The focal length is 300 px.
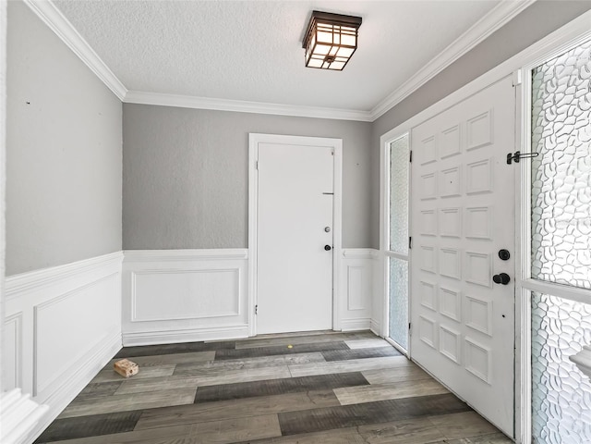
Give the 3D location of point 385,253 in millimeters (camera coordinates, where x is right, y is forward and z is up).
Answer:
(935, 3148, -331)

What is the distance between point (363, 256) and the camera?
136 inches

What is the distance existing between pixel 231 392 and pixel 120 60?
263cm

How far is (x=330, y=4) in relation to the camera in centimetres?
173

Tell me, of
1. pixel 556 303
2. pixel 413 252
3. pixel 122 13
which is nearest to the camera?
pixel 556 303

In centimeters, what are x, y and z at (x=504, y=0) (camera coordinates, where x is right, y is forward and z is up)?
(116, 168, 122)

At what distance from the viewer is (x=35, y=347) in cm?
171

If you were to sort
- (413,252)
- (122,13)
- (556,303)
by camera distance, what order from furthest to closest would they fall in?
(413,252), (122,13), (556,303)

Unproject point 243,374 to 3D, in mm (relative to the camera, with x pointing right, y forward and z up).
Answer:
(-419, 2434, -1220)

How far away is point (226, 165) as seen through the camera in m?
3.17

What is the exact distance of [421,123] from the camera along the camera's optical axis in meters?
2.53

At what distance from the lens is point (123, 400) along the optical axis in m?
2.07

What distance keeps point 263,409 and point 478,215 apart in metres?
1.87

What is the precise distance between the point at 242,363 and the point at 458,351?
170 centimetres

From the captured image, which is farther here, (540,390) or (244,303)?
(244,303)

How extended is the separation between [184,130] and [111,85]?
69cm

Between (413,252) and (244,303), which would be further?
(244,303)

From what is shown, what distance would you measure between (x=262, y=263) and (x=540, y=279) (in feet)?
7.65

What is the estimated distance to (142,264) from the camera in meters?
3.00

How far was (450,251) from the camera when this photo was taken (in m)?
2.20

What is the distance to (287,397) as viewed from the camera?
2.12 m

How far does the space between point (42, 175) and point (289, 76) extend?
191cm
